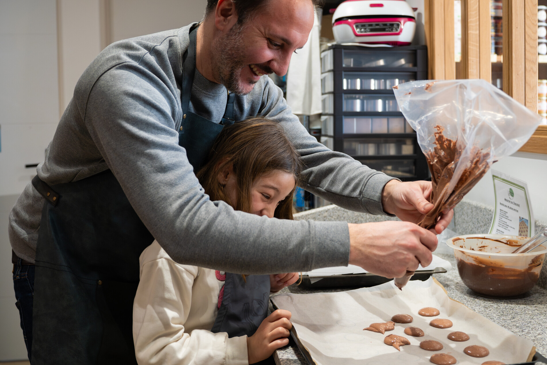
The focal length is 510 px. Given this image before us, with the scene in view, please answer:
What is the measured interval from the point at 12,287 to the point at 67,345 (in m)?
2.51

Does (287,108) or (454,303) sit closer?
(454,303)

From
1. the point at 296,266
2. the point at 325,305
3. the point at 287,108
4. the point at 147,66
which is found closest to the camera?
the point at 296,266

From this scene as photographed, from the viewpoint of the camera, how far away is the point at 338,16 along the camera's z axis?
2.20 m

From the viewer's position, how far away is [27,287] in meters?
1.23

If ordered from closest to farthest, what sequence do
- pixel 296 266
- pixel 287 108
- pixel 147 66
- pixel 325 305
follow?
pixel 296 266 → pixel 147 66 → pixel 325 305 → pixel 287 108

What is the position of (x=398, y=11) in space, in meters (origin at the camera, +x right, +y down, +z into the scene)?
(0.52, -0.71, 2.08)

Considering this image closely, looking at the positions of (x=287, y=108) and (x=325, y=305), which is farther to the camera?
(x=287, y=108)

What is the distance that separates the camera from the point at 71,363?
1.06m

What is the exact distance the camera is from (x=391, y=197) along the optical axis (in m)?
1.10

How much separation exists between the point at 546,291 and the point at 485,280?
0.61ft

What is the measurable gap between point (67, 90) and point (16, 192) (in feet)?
2.34

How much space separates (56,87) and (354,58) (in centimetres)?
205

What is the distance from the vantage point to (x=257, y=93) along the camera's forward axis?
125 centimetres

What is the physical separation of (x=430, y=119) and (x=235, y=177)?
416 millimetres

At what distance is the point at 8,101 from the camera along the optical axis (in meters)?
3.27

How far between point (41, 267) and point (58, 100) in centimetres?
248

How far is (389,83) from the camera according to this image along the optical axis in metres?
2.15

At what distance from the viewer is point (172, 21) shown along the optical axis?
3.36 m

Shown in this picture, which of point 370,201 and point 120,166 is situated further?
point 370,201

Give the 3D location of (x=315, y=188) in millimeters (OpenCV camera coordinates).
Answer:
(106, 15, 1277)

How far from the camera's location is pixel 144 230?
3.50 ft

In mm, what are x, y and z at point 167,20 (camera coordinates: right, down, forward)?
(-691, -1063, 3355)
